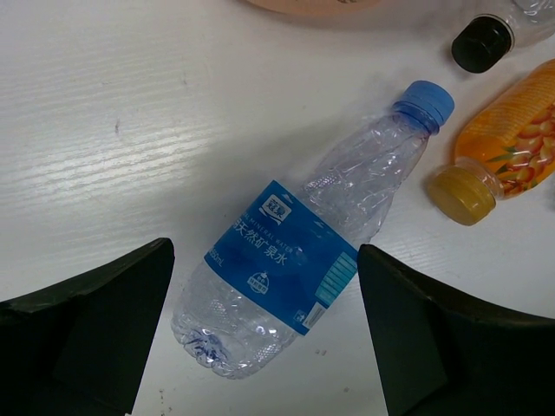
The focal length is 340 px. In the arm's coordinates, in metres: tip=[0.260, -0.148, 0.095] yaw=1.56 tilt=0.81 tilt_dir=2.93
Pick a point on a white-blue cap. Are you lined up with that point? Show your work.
White-blue cap: pixel (427, 95)
Spot straight below the gripper: (251, 233)
Offset right in the picture: about 0.107 m
Offset up in the picture: about 0.082 m
Picture right, in the arm's axes = (cos(yaw), sin(yaw)) = (cos(1.56), sin(1.56)) = (0.011, 1.000)
Picture up, in the arm's axes = (-sin(yaw), cos(yaw)) = (-1.000, 0.011)
Move = offset right * picture right + offset up * picture up = 0.107 * (0.011, 1.000) + 0.082 * (-1.000, 0.011) = (-0.081, 0.108) m
New position = tip + move = (0.260, -0.148) + (-0.081, 0.108) = (0.179, -0.040) m
Length of the move = sqrt((-0.081)^2 + 0.108^2) = 0.135 m
Lined up (within 0.02 m)? 0.135 >= 0.02, so no
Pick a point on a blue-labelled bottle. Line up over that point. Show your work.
Blue-labelled bottle: pixel (276, 270)
Spot straight below the gripper: (251, 233)
Offset right in the picture: about 0.015 m
Offset up in the picture: about -0.022 m
Picture right, in the arm's axes = (cos(yaw), sin(yaw)) = (cos(1.56), sin(1.56)) = (0.011, 1.000)
Picture up, in the arm's axes = (-sin(yaw), cos(yaw)) = (-1.000, 0.011)
Move = offset right * picture right + offset up * picture up = 0.015 * (0.011, 1.000) + (-0.022) * (-1.000, 0.011) = (0.022, 0.015) m
New position = tip + move = (0.260, -0.148) + (0.022, 0.015) = (0.282, -0.133) m
Length of the move = sqrt(0.022^2 + 0.015^2) = 0.027 m
Lined up before the move (within 0.02 m)? 0.027 >= 0.02, so no
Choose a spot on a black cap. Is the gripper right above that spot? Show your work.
Black cap: pixel (484, 42)
Spot straight below the gripper: (251, 233)
Offset right in the picture: about 0.141 m
Offset up in the picture: about 0.115 m
Picture right, in the arm's axes = (cos(yaw), sin(yaw)) = (cos(1.56), sin(1.56)) = (0.011, 1.000)
Picture up, in the arm's axes = (-sin(yaw), cos(yaw)) = (-1.000, 0.011)
Move = offset right * picture right + offset up * picture up = 0.141 * (0.011, 1.000) + 0.115 * (-1.000, 0.011) = (-0.113, 0.142) m
New position = tip + move = (0.260, -0.148) + (-0.113, 0.142) = (0.147, -0.006) m
Length of the move = sqrt((-0.113)^2 + 0.142^2) = 0.181 m
Lined up (within 0.02 m)? 0.181 >= 0.02, so no
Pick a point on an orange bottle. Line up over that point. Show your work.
Orange bottle: pixel (506, 147)
Spot straight below the gripper: (251, 233)
Offset right in the picture: about 0.153 m
Offset up in the picture: about 0.051 m
Picture right, in the arm's axes = (cos(yaw), sin(yaw)) = (cos(1.56), sin(1.56)) = (0.011, 1.000)
Picture up, in the arm's axes = (-sin(yaw), cos(yaw)) = (-1.000, 0.011)
Move = offset right * picture right + offset up * picture up = 0.153 * (0.011, 1.000) + 0.051 * (-1.000, 0.011) = (-0.049, 0.154) m
New position = tip + move = (0.260, -0.148) + (-0.049, 0.154) = (0.211, 0.006) m
Length of the move = sqrt((-0.049)^2 + 0.154^2) = 0.162 m
Lined up before the move (within 0.02 m)? 0.162 >= 0.02, so no
